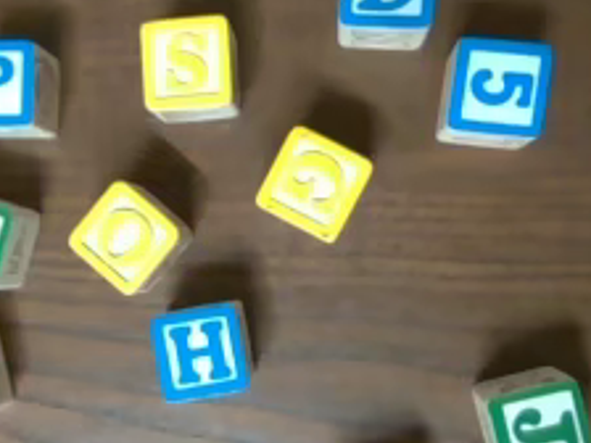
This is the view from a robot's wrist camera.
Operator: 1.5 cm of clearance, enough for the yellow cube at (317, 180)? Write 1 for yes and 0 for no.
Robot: 0
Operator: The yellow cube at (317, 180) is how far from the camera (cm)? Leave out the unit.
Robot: 28.6
